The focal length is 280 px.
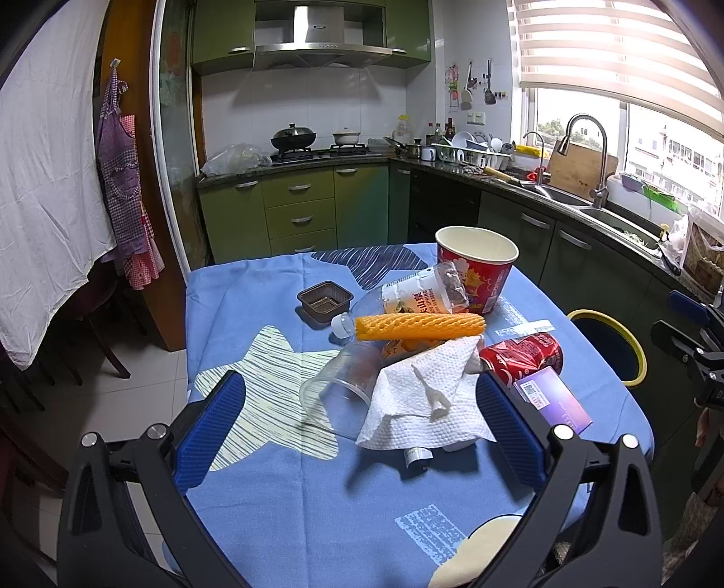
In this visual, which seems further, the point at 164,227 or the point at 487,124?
the point at 487,124

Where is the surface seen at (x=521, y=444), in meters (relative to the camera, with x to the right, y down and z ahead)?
(0.050, 0.046, 0.066)

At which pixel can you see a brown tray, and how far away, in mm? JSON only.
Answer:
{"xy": [325, 300], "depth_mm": 445}

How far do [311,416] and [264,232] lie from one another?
1583 millimetres

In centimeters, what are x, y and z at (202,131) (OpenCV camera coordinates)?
(-114.4, -120.0, 153.2)

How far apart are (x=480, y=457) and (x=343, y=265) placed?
0.40 meters

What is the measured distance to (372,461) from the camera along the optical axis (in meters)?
0.23

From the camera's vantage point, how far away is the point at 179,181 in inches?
42.65

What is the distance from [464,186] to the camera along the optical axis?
3.813ft

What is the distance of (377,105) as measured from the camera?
1921mm

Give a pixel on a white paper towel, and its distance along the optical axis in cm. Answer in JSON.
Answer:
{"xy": [426, 398], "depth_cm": 24.1}

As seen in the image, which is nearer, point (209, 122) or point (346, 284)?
point (346, 284)

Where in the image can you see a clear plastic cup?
[337, 394]

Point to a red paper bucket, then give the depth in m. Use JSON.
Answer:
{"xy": [475, 267], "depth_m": 0.348}

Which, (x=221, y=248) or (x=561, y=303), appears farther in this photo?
(x=221, y=248)

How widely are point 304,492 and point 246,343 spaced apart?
227 millimetres

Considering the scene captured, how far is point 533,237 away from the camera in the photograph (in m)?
0.89

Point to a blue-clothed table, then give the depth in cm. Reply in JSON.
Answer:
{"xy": [254, 294], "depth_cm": 46.0}

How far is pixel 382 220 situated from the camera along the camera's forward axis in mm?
1931

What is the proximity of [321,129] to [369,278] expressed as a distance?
6.247 ft

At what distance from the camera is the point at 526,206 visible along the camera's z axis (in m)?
0.87

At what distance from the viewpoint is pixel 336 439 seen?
0.25 metres

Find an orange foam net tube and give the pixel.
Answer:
[419, 327]
